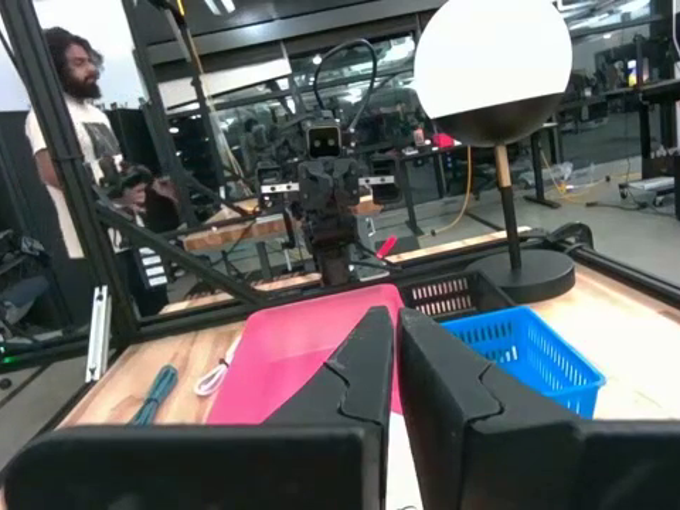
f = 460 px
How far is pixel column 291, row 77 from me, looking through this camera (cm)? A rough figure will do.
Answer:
504 cm
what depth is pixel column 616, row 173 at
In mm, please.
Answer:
4736 mm
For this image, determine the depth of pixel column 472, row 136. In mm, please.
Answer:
581 mm
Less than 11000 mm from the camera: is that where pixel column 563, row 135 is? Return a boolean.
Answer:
true
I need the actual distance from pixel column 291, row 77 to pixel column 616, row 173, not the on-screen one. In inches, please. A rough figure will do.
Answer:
143 in
